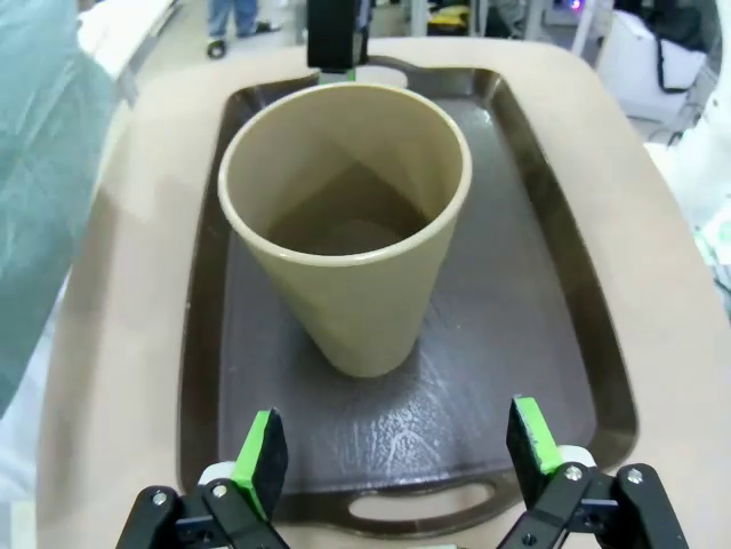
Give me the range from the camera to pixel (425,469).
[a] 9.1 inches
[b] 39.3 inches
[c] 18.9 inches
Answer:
a
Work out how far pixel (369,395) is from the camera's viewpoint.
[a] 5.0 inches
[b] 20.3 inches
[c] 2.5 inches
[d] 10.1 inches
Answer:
d
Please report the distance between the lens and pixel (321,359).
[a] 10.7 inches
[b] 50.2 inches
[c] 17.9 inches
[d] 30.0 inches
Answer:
a
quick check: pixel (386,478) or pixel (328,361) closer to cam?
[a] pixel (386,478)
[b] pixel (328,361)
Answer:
a
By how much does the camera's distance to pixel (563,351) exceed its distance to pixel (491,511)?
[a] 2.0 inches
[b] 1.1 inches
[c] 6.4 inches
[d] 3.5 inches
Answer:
a
